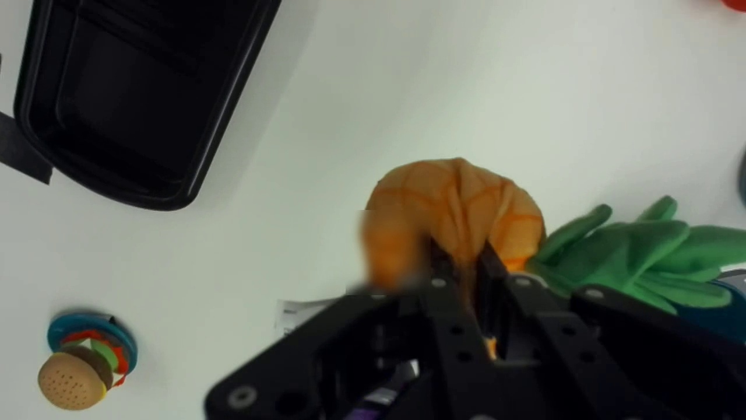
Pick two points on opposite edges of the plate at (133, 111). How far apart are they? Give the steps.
True size ≈ 16.5 cm
Opposite edges: (22, 55), (233, 110)
Size in the image = √((233 − 22)² + (110 − 55)²) = 218 px
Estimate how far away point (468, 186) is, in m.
0.167
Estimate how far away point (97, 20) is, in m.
0.331
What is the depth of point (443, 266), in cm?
14.2
